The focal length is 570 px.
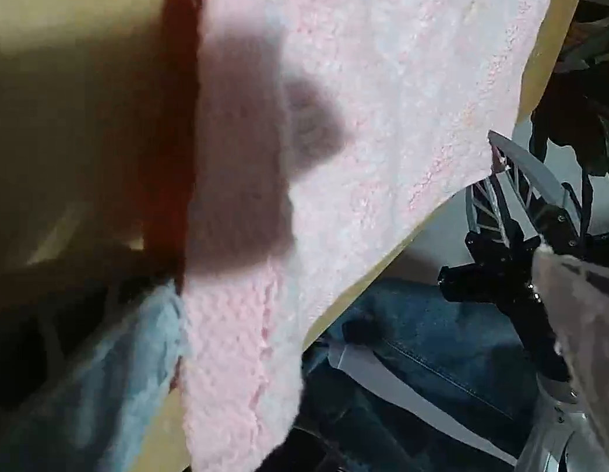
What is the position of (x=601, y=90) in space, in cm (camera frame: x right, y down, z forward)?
(49.7, -22.9, 87.5)

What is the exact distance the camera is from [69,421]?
2.91 inches

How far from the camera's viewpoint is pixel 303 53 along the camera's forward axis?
11.3 centimetres

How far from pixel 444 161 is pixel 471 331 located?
0.793 meters

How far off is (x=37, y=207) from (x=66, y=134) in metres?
0.012

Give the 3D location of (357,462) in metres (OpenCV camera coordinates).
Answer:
(0.070, 0.313, 0.822)

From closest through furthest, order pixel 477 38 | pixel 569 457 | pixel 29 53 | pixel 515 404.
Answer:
pixel 29 53 → pixel 477 38 → pixel 569 457 → pixel 515 404

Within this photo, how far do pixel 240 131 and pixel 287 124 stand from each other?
0.018 meters

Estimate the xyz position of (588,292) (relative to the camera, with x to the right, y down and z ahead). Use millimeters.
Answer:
(50, 11, 98)

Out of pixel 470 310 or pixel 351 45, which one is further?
pixel 470 310

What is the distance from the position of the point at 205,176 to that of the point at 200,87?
0.016 m

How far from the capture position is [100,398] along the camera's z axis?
82mm

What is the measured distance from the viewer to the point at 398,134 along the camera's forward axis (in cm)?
18.4

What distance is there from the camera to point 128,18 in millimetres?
80

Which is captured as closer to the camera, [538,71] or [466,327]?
[538,71]

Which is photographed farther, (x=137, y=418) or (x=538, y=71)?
(x=538, y=71)

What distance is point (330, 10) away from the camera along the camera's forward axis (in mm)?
114

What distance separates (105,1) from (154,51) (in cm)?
1.3

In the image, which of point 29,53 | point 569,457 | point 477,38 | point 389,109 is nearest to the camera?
point 29,53

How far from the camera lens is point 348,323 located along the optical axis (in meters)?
1.081

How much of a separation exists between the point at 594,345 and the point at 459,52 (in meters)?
0.138

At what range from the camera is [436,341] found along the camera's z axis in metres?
0.996

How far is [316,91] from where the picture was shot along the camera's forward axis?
4.96 inches
